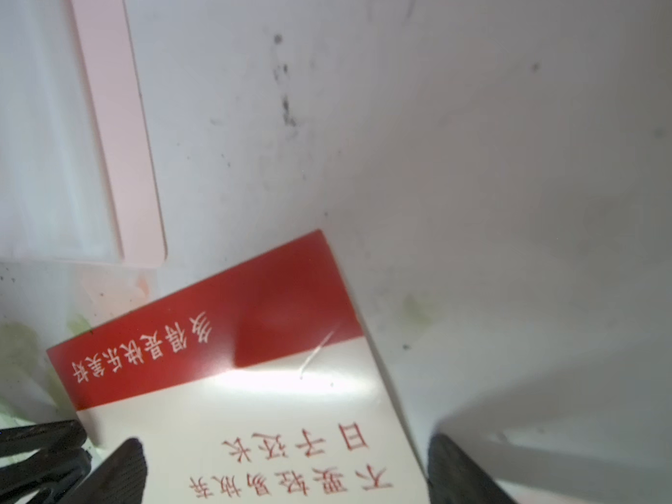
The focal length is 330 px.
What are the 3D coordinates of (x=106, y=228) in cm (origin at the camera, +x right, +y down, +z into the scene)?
(-8.2, -0.8, 10.5)

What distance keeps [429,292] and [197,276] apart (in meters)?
0.073

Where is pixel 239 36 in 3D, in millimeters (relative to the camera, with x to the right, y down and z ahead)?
(-25, -51, 82)

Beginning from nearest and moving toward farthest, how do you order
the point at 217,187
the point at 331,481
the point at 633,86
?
the point at 633,86
the point at 217,187
the point at 331,481

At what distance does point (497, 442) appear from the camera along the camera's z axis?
99mm

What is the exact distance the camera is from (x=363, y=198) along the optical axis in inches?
3.45

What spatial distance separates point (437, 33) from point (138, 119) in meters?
0.083

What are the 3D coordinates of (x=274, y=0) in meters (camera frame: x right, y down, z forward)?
(-0.015, -0.056, 0.079)

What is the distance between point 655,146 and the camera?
75 mm

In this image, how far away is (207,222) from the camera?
99mm

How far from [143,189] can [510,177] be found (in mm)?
103

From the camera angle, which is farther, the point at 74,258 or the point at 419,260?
the point at 74,258

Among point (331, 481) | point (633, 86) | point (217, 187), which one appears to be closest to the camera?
point (633, 86)

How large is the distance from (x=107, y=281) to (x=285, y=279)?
7.5 centimetres

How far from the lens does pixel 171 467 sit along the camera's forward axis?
0.455 ft

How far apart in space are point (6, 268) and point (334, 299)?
0.151 metres

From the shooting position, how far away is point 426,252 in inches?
3.48

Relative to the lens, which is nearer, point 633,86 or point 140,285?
point 633,86

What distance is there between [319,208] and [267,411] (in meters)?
0.073

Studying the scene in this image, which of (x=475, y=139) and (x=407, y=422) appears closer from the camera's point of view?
(x=475, y=139)

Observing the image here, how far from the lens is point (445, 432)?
0.102 metres

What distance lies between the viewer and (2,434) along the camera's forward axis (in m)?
0.121

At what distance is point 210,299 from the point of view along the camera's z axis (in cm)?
10.7
